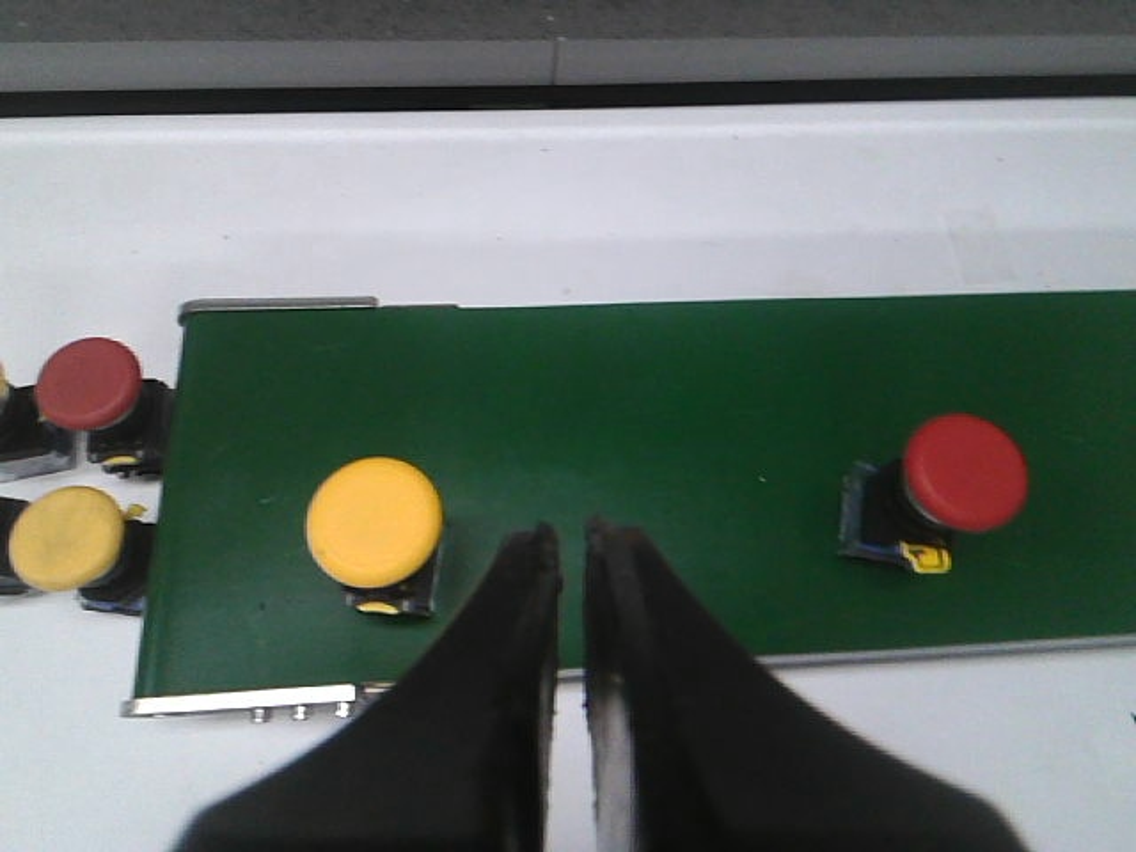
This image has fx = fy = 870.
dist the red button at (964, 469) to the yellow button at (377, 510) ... 19.7 centimeters.
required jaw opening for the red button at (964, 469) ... 3.9 centimeters.
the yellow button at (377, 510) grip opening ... 4.3 centimeters.
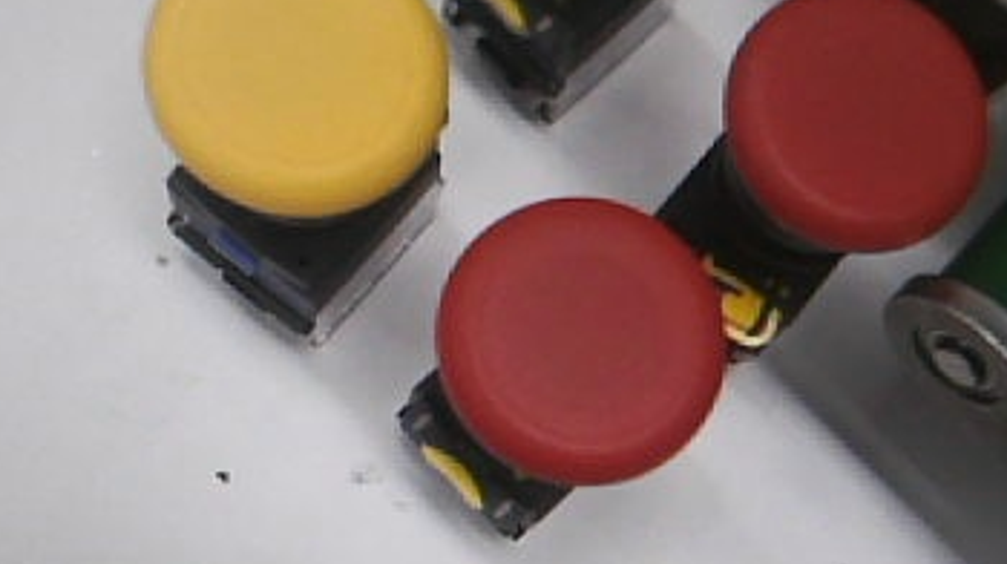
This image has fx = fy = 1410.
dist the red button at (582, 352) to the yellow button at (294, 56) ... 5.2 centimeters.
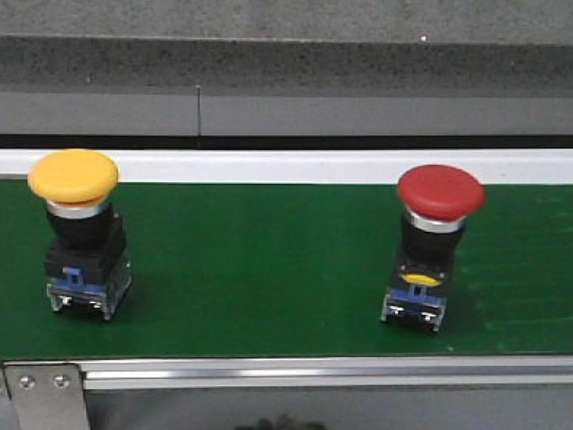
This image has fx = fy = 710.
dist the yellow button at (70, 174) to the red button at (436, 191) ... 16.0 centimeters.
